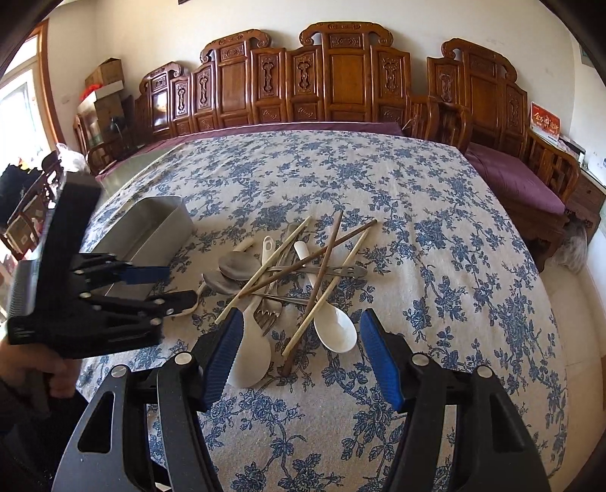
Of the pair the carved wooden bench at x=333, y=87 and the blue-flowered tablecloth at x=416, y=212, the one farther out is the carved wooden bench.
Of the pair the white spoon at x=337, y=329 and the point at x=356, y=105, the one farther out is the point at x=356, y=105.
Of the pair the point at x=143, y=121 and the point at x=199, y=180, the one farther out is the point at x=143, y=121.
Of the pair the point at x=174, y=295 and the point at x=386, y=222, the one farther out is the point at x=386, y=222.
